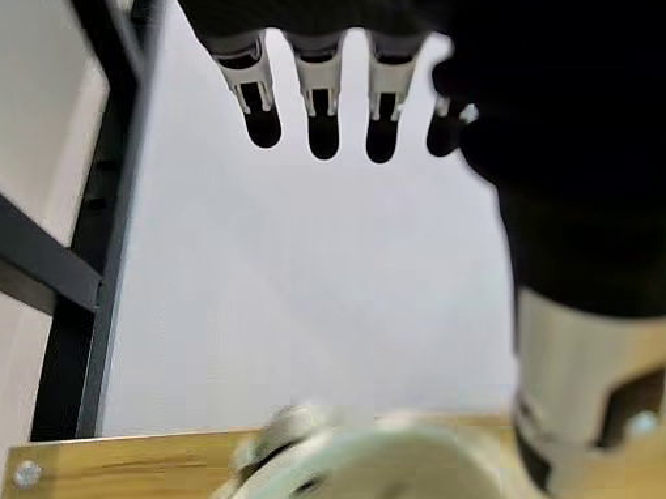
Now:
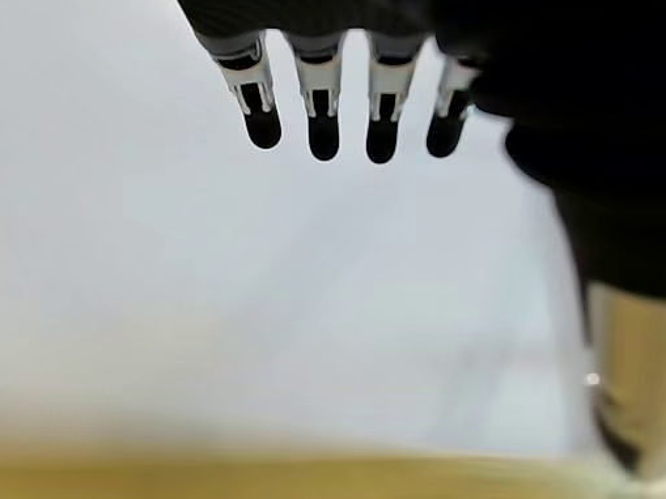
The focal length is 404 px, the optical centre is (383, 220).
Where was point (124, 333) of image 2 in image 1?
[425, 328]
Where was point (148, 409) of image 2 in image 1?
[464, 381]
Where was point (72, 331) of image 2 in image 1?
[392, 333]
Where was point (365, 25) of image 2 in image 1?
on the gripper
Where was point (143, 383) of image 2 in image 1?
[453, 363]
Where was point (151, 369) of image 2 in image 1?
[453, 351]
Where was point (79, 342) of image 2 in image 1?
[400, 341]
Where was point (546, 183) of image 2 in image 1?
on the gripper
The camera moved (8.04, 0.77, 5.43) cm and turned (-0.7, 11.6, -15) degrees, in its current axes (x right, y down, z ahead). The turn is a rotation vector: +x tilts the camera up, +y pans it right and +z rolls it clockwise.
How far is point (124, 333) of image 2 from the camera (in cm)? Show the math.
Match in image 1: (425, 328)
Lens distortion: small
With the camera's turn undone = (425, 328) rotated by (0.7, -11.6, 15) degrees = (315, 320)
Parallax in x = 315 − 124 = 191 px
Pixels from centre = 315 − 383 = -68 px
Depth = (focal length × move right − pixels from centre × move ahead) ÷ parallax = (404 × 8.04 − (-68) × 5.43) ÷ 191 = (3248.16 − (-369.24)) ÷ 191 = 3617.4 ÷ 191 = 18.9 cm
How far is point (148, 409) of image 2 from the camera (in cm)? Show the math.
Match in image 1: (464, 381)
Lens distortion: small
With the camera's turn undone = (464, 381) rotated by (0.7, -11.6, 15) degrees = (339, 379)
Parallax in x = 339 − 148 = 191 px
Pixels from centre = 339 − 383 = -44 px
Depth = (focal length × move right − pixels from centre × move ahead) ÷ parallax = (404 × 8.04 − (-44) × 5.43) ÷ 191 = (3248.16 − (-238.92)) ÷ 191 = 3487.08 ÷ 191 = 18.3 cm
